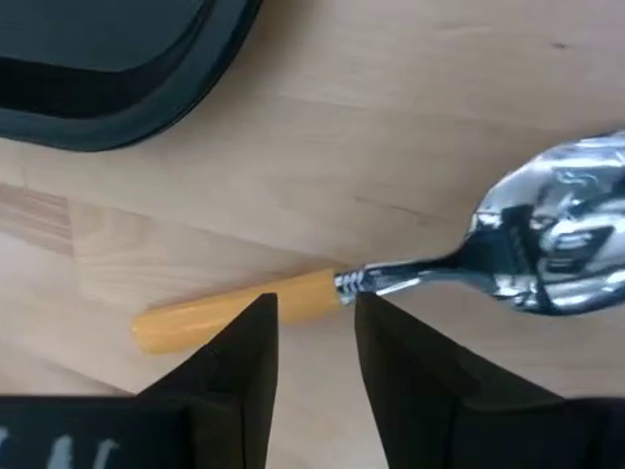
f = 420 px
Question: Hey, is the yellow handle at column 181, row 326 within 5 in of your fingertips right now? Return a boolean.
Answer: True

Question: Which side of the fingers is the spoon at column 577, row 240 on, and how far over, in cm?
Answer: 6.2 cm right

